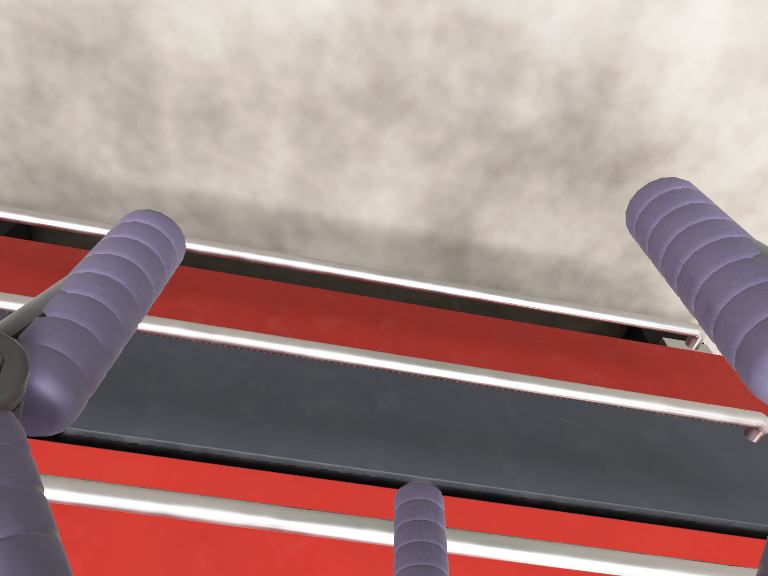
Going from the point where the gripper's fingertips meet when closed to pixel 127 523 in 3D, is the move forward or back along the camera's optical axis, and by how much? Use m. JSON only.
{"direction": "forward", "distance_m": 0.444}

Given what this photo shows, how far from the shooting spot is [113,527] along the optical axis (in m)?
0.567

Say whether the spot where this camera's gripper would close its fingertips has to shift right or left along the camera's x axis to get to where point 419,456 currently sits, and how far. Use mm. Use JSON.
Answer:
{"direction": "right", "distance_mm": 39}

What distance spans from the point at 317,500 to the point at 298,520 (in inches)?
5.60

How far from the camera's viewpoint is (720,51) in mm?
950

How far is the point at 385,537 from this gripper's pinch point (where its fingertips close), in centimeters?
42.8

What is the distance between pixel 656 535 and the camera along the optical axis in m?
0.681

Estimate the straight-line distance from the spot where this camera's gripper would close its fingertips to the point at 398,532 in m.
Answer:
0.056

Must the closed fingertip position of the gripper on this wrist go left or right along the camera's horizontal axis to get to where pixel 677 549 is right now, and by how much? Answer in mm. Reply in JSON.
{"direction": "right", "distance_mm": 342}

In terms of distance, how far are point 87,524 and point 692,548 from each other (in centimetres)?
67.6

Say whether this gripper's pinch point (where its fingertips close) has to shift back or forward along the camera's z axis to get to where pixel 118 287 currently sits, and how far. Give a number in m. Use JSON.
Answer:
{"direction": "back", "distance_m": 0.038}

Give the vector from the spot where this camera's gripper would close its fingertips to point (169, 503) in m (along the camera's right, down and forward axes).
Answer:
(-0.190, 0.175, 0.358)

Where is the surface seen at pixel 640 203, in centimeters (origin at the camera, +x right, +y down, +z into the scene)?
(4.7, -1.5, 10.4)

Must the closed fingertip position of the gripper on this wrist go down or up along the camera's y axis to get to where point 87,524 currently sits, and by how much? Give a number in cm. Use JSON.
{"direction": "down", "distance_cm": 22.5}

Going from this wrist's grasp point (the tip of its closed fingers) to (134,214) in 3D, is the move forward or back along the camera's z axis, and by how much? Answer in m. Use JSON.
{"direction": "back", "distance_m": 0.020}

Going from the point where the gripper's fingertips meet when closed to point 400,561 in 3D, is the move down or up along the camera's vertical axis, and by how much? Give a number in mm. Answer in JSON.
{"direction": "down", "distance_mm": 57}

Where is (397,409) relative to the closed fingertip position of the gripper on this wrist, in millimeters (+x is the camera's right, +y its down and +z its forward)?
(13, 155, 642)

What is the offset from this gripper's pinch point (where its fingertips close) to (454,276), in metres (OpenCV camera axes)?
(0.145, -0.035, 1.083)

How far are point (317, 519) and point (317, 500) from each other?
0.140 m

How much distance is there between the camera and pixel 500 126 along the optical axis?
3.376 feet
